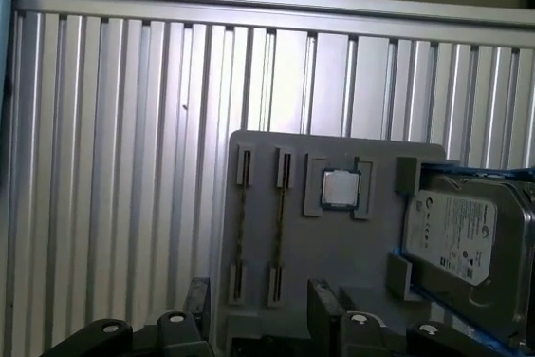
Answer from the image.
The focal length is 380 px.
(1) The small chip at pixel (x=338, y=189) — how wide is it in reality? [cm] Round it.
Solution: 3 centimetres
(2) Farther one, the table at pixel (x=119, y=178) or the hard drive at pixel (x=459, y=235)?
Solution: the table
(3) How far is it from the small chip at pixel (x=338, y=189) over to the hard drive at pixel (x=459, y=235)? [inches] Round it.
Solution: 4 inches
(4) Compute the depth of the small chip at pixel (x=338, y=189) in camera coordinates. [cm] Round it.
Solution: 34 centimetres
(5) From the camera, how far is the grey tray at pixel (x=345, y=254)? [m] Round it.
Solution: 0.36 metres
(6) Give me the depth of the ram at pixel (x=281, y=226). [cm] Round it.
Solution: 35 centimetres
